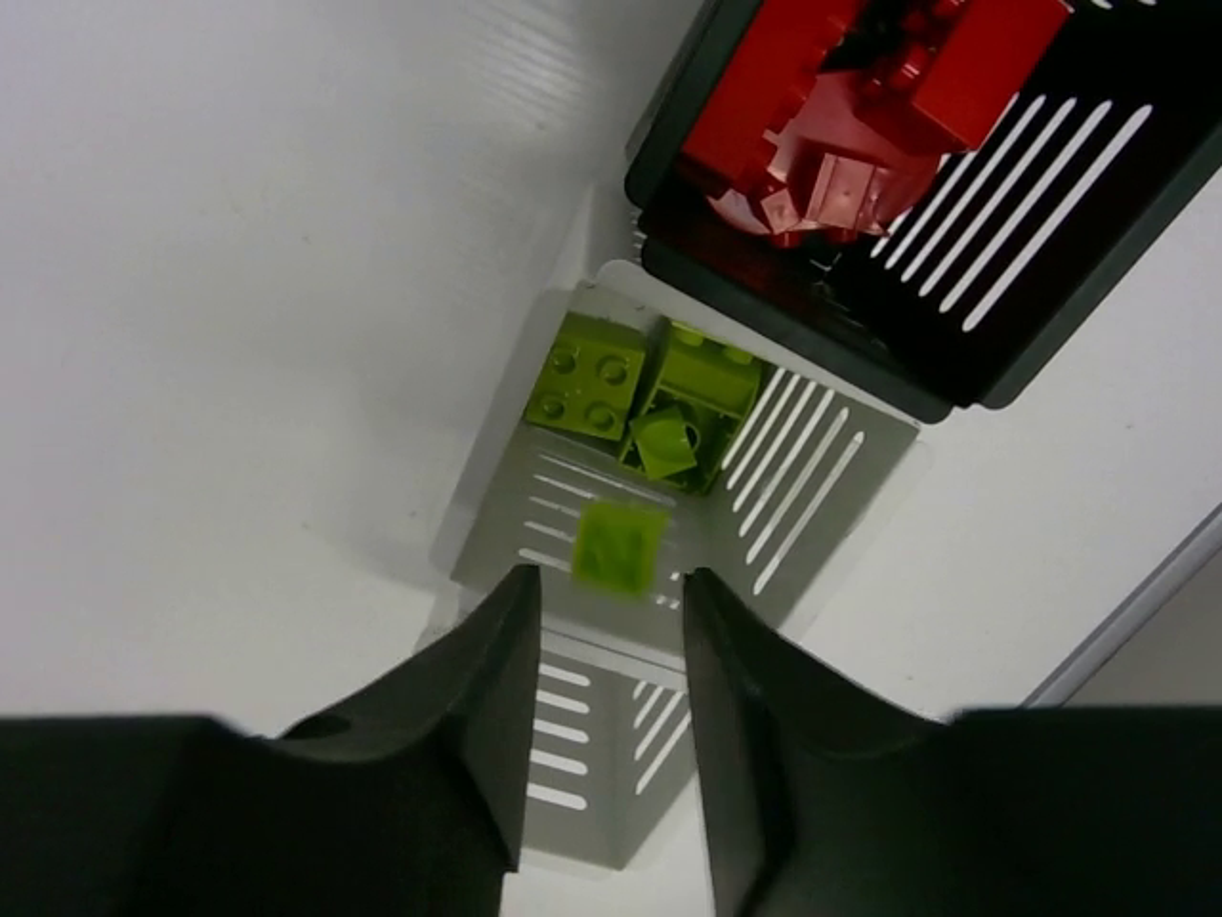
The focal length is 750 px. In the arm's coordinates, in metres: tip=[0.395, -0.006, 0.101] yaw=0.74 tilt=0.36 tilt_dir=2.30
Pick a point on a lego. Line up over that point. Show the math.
Lego: at (583, 392)
Spot straight below the gripper: (611, 389)
Error right in the image ~ -0.009 m
Error up in the image ~ -0.001 m
Image right, in the arm's axes = (cos(yaw), sin(yaw)) = (cos(0.74), sin(0.74)) = (0.738, 0.674)
Image up, in the arm's axes = (-sin(yaw), cos(yaw)) = (-0.674, 0.738)
Move = error right * image right + error up * image up = -0.009 * (0.738, 0.674) + (-0.001) * (-0.674, 0.738) = (-0.006, -0.007) m
Goal = tip + move = (0.395, -0.006) + (-0.006, -0.007) = (0.389, -0.013) m
Length of the move = sqrt((-0.006)**2 + (-0.007)**2) = 0.009 m
Lined up already (within 0.02 m)? 0.009 < 0.02, so yes
